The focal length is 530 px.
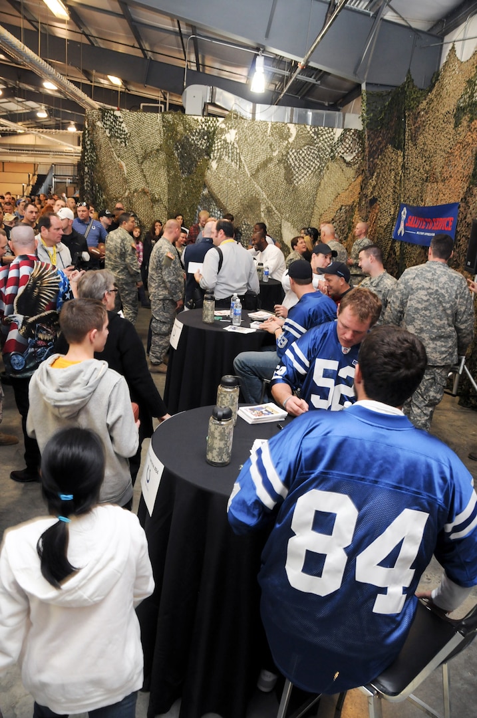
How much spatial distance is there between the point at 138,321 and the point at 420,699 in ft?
21.2

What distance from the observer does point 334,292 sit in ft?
12.8

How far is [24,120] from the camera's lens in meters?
21.1

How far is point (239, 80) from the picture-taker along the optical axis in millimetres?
12680

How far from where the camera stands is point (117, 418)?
195 centimetres

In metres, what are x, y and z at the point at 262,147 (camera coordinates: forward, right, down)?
(10.14, 0.46, -4.09)

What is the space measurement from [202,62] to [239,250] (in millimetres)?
8721

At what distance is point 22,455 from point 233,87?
38.8 feet

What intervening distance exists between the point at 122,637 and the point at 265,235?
6414 mm

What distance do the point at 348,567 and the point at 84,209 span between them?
7.23 meters

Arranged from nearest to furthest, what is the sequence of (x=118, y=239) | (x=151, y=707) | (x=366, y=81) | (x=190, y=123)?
(x=151, y=707) → (x=118, y=239) → (x=366, y=81) → (x=190, y=123)

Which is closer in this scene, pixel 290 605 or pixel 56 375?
pixel 290 605

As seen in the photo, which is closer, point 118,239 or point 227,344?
point 227,344

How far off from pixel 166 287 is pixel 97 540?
4.53m

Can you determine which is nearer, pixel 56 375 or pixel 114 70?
pixel 56 375

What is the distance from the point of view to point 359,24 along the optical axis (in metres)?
7.91

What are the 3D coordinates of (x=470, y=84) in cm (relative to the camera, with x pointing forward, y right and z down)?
(559, 247, -293)

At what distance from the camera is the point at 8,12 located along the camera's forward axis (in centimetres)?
1005

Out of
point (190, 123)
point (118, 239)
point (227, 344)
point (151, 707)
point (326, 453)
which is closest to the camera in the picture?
point (326, 453)

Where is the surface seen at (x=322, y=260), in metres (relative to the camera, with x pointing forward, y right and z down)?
(4.61, 0.74, -0.86)

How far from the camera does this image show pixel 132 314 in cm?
636

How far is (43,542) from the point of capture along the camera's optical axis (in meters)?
1.10

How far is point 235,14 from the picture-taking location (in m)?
7.66
